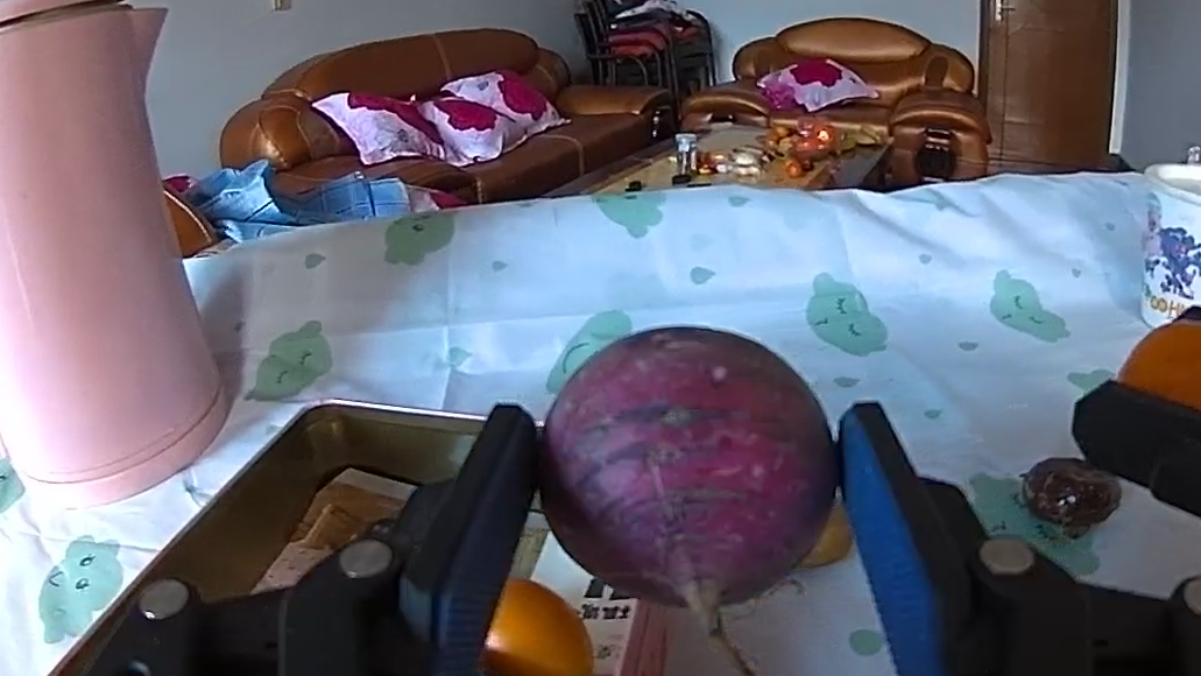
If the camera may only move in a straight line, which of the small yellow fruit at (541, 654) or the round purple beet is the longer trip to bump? the small yellow fruit
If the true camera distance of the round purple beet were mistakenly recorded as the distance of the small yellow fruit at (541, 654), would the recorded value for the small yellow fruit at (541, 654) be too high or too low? too low
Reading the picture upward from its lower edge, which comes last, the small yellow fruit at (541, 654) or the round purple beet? the round purple beet
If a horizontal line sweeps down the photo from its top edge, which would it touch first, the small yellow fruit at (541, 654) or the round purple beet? the round purple beet
